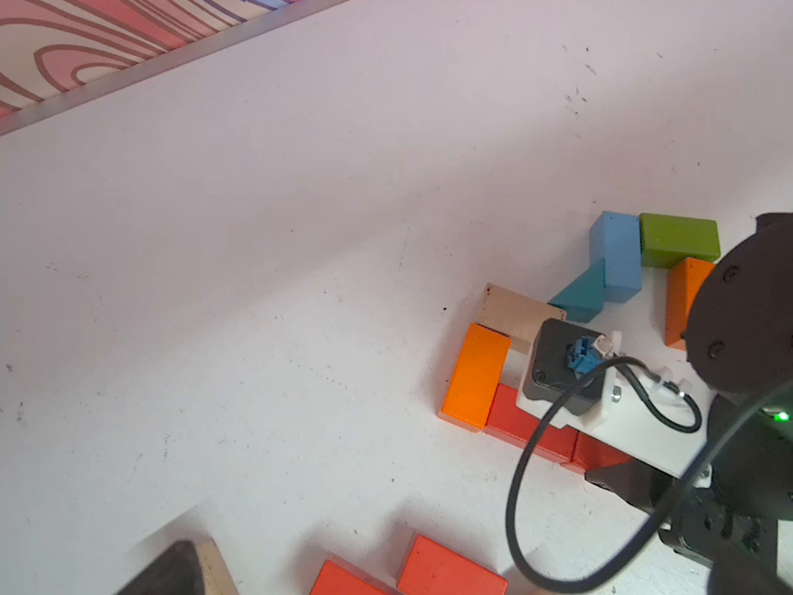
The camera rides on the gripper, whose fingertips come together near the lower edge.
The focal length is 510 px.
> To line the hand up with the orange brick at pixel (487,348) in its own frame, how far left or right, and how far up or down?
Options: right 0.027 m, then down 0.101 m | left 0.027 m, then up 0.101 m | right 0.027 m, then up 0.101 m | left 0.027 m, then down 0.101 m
right 0.027 m, then down 0.101 m
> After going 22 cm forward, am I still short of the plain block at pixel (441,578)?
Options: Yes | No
No
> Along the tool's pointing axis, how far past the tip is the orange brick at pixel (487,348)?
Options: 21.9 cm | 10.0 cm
21.9 cm
